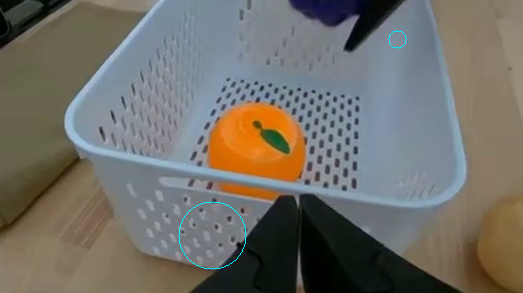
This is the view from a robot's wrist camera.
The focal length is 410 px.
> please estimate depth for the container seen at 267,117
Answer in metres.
~0.210 m
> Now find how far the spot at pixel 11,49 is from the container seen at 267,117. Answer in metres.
~0.234 m
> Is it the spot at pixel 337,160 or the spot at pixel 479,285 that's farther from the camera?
the spot at pixel 337,160
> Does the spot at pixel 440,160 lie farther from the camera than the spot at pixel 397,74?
no
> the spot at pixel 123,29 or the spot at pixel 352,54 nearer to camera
the spot at pixel 352,54
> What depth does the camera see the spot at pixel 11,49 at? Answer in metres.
~0.315 m
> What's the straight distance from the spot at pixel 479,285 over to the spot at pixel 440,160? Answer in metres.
~0.082 m
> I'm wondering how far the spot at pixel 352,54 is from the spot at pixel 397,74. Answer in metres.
~0.046 m
